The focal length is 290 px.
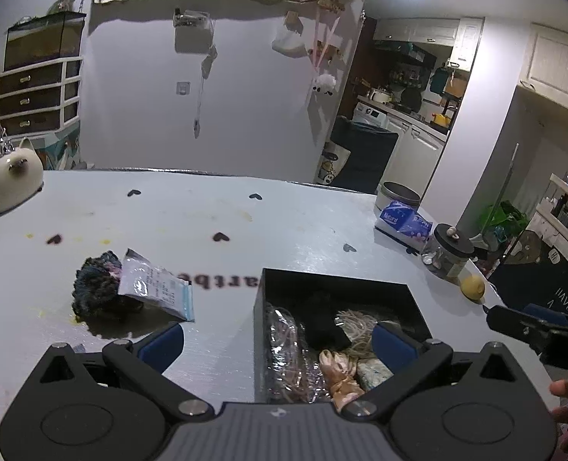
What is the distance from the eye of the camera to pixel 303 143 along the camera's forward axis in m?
1.268

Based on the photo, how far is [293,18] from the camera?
91.9 centimetres

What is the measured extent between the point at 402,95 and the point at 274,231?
9.646ft

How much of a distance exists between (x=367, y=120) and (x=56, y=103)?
2770mm

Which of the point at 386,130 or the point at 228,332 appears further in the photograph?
the point at 386,130

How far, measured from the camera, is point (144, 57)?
2.939 ft

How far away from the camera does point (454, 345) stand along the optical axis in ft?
1.187

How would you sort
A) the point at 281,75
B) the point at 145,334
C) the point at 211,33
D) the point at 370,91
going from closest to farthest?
the point at 145,334 → the point at 211,33 → the point at 281,75 → the point at 370,91

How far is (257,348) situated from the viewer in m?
0.273

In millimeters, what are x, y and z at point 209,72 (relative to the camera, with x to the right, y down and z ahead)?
(-295, -652, 1005)

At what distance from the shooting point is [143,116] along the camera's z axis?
104.0 cm

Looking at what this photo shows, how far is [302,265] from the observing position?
447 mm

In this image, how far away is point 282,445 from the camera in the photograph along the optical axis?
4.4 cm

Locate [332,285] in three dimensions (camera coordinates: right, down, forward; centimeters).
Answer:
(5.9, 6.6, 33.8)

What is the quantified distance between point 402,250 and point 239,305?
375 mm

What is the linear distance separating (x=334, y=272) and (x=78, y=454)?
440 mm

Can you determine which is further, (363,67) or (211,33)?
(363,67)

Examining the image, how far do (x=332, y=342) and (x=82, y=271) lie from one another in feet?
0.975

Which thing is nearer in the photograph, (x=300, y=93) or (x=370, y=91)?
(x=300, y=93)

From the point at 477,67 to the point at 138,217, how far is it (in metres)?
2.155

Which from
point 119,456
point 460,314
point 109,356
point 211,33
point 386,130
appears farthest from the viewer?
point 386,130

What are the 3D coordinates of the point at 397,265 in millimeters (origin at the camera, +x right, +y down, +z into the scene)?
(217, 64, 511)

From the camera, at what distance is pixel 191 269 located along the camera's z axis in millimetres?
383
